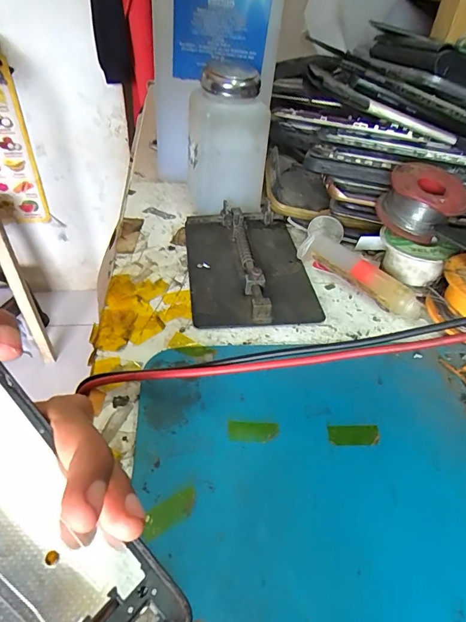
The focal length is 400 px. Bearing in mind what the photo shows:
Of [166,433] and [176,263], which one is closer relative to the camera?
[166,433]

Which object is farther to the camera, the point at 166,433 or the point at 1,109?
the point at 1,109

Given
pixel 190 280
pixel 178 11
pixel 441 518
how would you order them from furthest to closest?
pixel 178 11
pixel 190 280
pixel 441 518

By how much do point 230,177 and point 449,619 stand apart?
0.270 meters

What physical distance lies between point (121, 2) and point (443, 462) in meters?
1.311

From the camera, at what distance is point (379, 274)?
0.252 m

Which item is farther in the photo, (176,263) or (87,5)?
(87,5)

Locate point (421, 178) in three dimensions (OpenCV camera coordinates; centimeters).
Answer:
(12.3, -8.6, 25.9)

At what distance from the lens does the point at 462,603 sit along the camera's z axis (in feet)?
0.449

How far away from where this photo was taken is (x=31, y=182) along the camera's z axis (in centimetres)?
133.1

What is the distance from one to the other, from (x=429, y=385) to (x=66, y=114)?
1335 mm

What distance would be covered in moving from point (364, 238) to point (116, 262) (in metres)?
0.178

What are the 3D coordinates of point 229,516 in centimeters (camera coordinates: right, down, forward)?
(-0.2, 8.0, 15.4)

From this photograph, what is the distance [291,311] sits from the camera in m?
0.238

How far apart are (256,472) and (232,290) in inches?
4.63

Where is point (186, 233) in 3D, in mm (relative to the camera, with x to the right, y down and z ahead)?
(-35, -58, 299)

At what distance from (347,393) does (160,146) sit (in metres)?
0.275

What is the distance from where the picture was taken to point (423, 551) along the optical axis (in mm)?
149

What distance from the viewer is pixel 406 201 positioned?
0.830 feet

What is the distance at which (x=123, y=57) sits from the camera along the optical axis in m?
1.134

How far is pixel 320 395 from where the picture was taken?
196 mm

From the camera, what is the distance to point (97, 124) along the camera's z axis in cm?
125.1

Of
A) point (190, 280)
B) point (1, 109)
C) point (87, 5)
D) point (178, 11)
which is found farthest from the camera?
point (1, 109)
